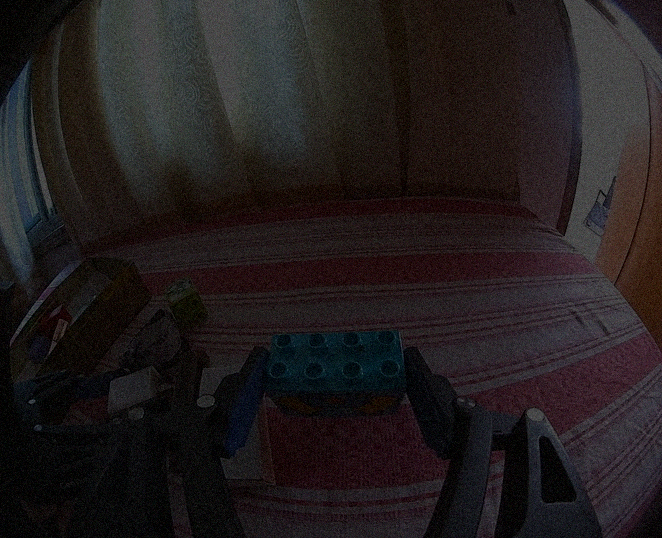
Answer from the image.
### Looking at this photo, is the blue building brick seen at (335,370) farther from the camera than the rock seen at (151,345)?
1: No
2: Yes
1

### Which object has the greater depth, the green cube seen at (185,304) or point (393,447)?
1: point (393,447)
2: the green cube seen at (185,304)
2

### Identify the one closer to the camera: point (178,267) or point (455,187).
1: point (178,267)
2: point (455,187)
1

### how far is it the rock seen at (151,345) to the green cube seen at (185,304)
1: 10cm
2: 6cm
2

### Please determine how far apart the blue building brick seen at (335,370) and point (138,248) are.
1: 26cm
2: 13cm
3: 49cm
3

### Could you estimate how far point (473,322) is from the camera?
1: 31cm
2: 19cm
2

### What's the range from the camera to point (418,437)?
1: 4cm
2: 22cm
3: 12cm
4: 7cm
3

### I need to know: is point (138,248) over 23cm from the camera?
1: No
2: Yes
2

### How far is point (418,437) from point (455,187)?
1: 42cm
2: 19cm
1

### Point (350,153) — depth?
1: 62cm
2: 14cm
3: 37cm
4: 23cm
3

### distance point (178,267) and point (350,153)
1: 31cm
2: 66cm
1

